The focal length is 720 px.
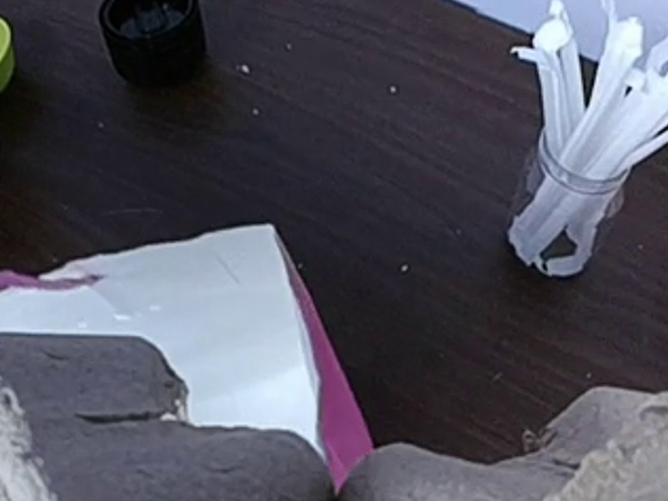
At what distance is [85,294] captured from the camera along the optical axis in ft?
0.62

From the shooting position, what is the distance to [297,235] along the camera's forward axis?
0.56 meters

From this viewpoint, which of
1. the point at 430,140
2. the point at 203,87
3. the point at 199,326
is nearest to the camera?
the point at 199,326

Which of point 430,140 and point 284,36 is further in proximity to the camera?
point 284,36

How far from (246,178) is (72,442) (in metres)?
0.52

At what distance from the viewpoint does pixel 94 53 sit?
0.68 m

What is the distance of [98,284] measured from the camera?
191mm

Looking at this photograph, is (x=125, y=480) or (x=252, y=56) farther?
(x=252, y=56)

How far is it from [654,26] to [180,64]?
1.400 ft

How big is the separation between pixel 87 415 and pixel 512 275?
47.9 centimetres

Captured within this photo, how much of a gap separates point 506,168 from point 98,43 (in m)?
0.42

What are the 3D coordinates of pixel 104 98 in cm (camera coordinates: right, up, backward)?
(-21.5, 14.8, -64.9)

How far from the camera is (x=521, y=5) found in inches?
25.83

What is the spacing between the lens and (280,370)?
0.585 ft

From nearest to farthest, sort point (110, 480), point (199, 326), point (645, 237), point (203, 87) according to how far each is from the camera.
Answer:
point (110, 480) < point (199, 326) < point (645, 237) < point (203, 87)

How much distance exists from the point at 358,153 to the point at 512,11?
0.751 feet

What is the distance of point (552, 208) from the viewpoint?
0.47 m

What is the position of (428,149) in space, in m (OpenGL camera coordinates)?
(0.079, 0.086, -0.598)

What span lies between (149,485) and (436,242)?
48.7cm

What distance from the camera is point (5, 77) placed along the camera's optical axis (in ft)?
2.11

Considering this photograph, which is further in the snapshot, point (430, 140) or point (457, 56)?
point (457, 56)

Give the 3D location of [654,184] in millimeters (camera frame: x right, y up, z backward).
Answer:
(273, 60, -573)

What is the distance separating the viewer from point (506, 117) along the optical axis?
61.1 cm
